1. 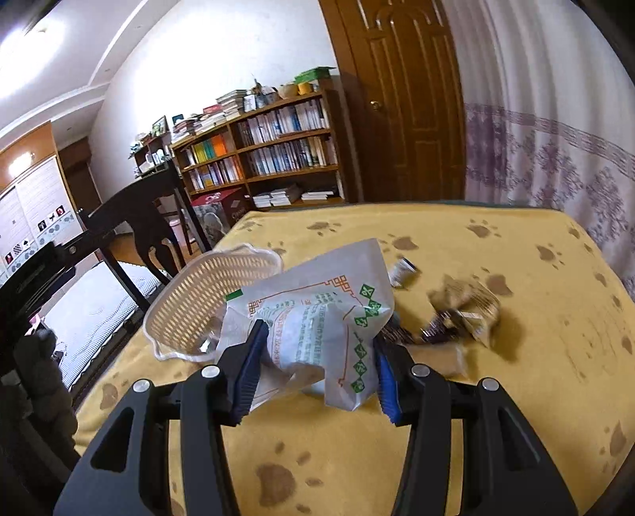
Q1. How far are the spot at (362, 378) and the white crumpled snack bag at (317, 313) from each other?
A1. 1.3 inches.

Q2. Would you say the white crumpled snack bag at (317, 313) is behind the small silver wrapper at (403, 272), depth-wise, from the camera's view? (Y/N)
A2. N.

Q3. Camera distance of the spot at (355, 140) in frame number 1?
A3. 61.5 inches.

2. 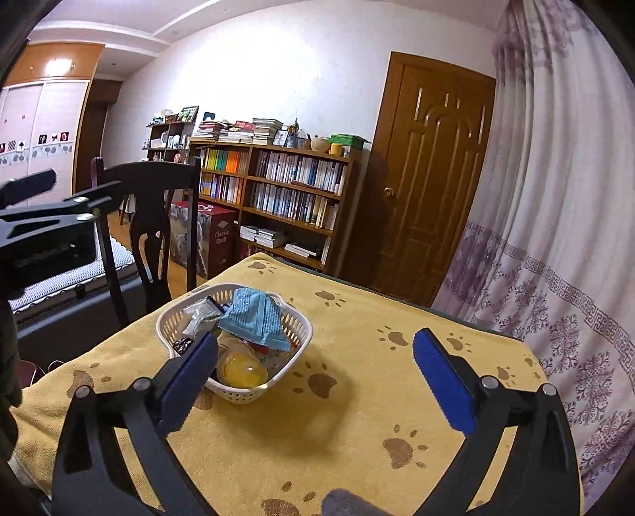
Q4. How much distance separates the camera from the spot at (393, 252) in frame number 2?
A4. 69.1 inches.

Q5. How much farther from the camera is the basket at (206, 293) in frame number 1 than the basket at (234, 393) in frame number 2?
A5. 5.6 inches.

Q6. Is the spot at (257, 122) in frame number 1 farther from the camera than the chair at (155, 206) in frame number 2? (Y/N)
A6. Y.

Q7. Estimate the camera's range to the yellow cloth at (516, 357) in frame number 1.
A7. 6.9 inches.

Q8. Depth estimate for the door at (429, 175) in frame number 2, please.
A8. 59.3 inches.

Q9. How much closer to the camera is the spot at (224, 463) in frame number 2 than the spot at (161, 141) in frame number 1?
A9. 80.1 inches.

